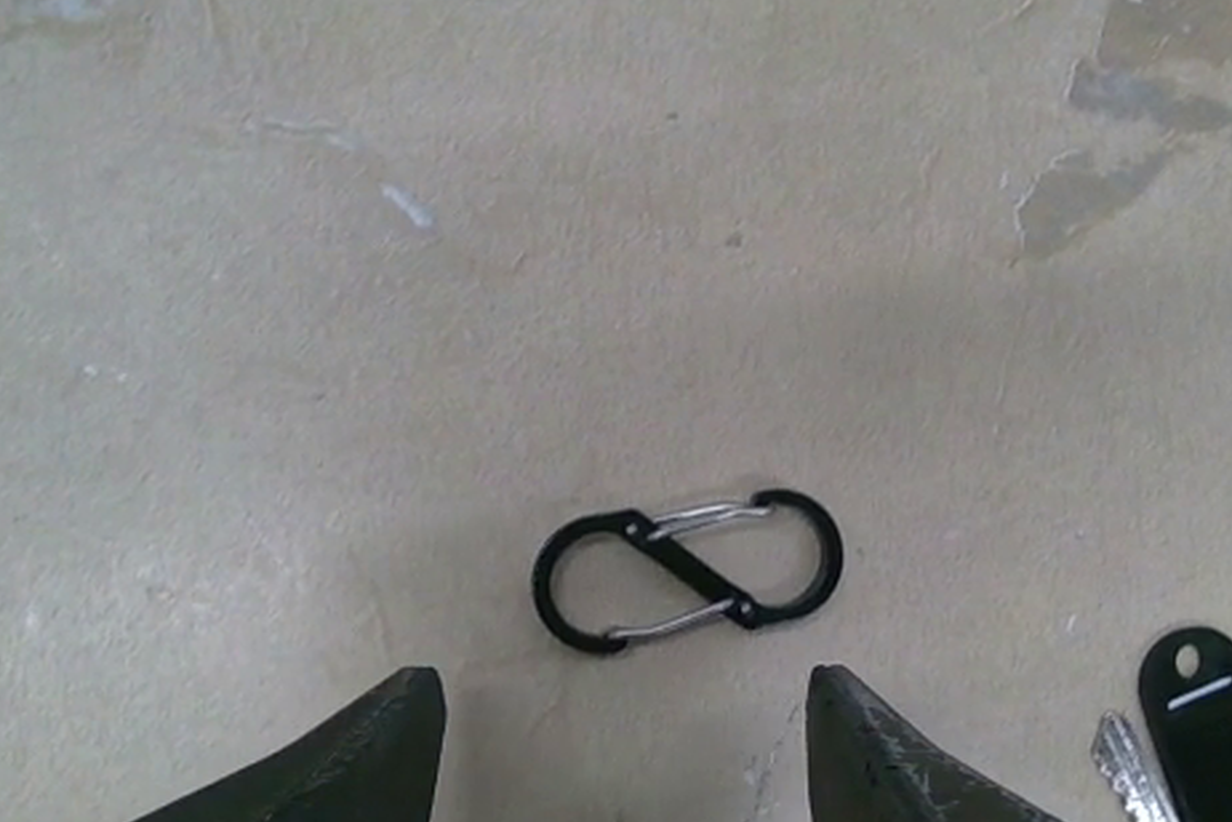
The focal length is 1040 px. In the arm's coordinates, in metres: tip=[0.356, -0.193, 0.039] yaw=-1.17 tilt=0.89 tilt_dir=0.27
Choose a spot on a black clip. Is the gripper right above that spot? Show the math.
Black clip: pixel (652, 535)
Spot straight below the gripper: (606, 673)
Offset right in the picture ≈ 0.008 m
Offset up in the picture ≈ 0.023 m
Picture right, in the arm's axes = (cos(yaw), sin(yaw)) = (cos(-1.17), sin(-1.17)) = (0.390, -0.921)
Picture up, in the arm's axes = (-sin(yaw), cos(yaw)) = (0.921, 0.390)
Move = offset right * picture right + offset up * picture up = 0.008 * (0.390, -0.921) + 0.023 * (0.921, 0.390) = (0.024, 0.002) m
New position = tip + move = (0.356, -0.193) + (0.024, 0.002) = (0.380, -0.191) m
Distance to move = sqrt(0.024^2 + 0.002^2) = 0.024 m
Lined up (within 0.02 m)? 0.024 >= 0.02, so no
